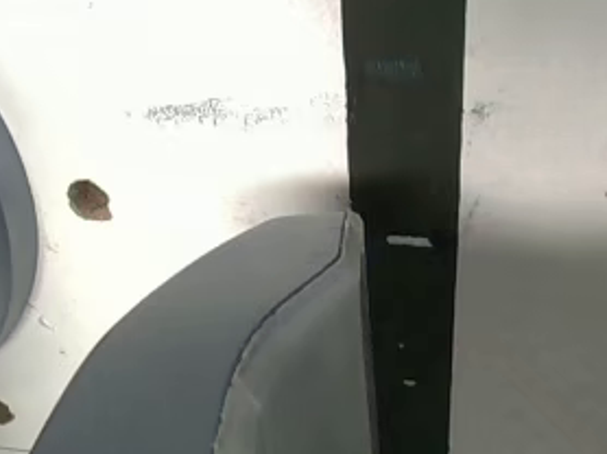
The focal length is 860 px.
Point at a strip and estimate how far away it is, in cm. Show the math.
Position in the image: (402, 103)
Edge pixels: (348, 137), (459, 137)
Apparent span = 459 − 348 = 111 px
Actual span ≈ 1.9 cm
Depth = focal length × actual span ÷ apparent span = 860 × 1.9 ÷ 111 = 14.7 cm
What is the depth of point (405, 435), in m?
0.188
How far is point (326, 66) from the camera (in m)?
0.144
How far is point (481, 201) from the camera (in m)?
0.153
